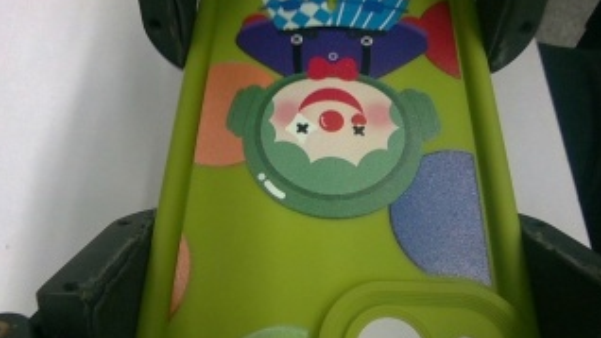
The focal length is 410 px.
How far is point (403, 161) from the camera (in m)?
0.083
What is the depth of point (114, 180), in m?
0.189
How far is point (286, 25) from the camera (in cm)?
9.9
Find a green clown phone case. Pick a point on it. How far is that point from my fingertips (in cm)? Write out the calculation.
Where the fingertips would meet: pixel (322, 233), depth ≈ 11.4 cm
Green clown phone case: pixel (339, 314), depth ≈ 7.0 cm
Ahead = object depth − fingertip depth = 7.0 − 11.4 = -4.4 cm
Right of the fingertips ≈ -0.1 cm
Down from the fingertips ≈ 1.1 cm
Straight-line distance = √(ahead² + right² + down²) = √((-4.4)² + (-0.1)² + 1.1²) = 4.5 cm
